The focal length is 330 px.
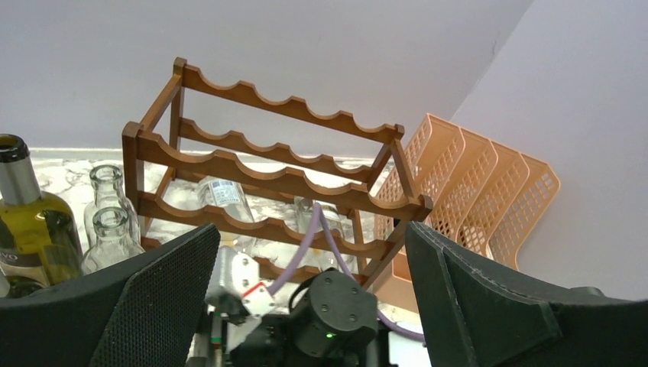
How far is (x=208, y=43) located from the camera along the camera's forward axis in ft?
2.066

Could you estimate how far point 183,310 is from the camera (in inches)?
4.37

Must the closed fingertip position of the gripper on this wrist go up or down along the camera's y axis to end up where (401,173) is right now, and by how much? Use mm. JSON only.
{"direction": "up", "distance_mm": 43}

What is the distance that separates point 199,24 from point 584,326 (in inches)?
27.18

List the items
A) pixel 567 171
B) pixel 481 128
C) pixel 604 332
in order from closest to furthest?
pixel 604 332
pixel 567 171
pixel 481 128

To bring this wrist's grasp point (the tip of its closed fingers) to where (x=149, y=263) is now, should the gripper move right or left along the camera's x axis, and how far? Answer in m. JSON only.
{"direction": "left", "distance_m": 0.043}

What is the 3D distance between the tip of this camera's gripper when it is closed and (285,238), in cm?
40.2

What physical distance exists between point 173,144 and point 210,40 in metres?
0.212

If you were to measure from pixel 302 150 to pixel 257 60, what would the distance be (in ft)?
0.975

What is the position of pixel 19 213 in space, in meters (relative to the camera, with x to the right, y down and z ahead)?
(-0.311, 0.026, 0.331)

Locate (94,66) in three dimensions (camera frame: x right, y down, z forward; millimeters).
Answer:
(-419, -218, 588)

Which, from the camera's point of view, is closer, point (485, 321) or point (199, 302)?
point (485, 321)

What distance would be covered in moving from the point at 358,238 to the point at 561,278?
1.658 feet

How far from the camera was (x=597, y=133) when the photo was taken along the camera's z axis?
0.713 metres

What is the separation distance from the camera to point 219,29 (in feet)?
2.026

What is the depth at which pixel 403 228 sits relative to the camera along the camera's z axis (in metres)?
0.545

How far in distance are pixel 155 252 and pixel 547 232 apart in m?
0.925

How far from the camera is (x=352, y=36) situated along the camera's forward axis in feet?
2.375

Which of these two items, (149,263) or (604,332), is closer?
(604,332)

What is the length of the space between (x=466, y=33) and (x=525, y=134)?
0.299 m

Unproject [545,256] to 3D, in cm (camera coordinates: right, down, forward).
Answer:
(54.0, 17.1, 81.0)

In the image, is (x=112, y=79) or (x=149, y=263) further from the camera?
(x=112, y=79)

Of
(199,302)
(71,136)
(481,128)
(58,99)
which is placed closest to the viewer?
(199,302)

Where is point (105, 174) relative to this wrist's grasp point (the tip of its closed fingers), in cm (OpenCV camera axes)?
(-22.9, -3.2, 20.0)

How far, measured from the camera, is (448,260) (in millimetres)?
100

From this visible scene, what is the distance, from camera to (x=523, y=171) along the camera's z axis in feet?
2.432

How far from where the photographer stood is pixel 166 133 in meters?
0.739
